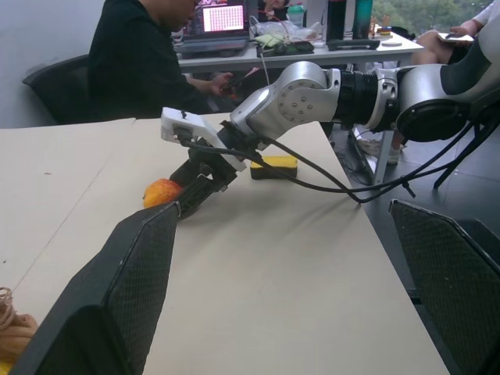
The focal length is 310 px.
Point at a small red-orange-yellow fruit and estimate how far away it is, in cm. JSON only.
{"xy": [164, 191], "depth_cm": 38.2}
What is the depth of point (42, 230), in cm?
41.9
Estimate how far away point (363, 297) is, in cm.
29.4
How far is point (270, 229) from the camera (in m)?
0.38
